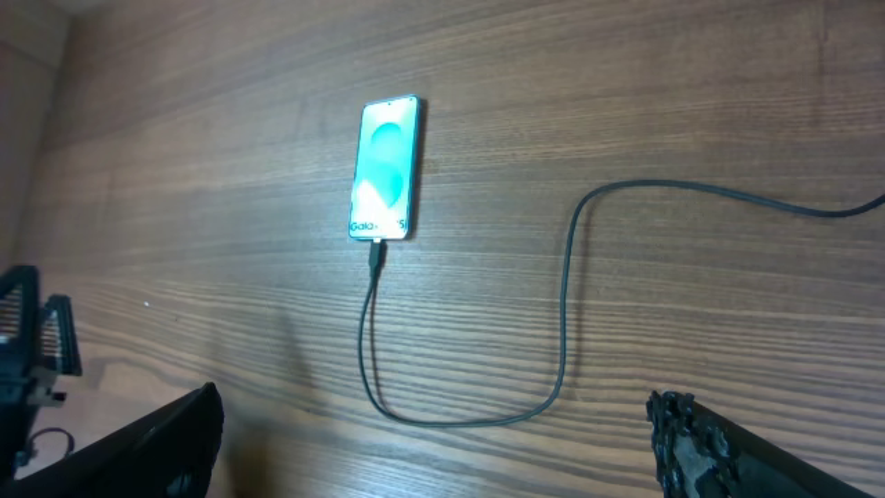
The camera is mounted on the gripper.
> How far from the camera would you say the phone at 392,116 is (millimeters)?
453 millimeters
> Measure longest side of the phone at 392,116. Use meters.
0.145 meters
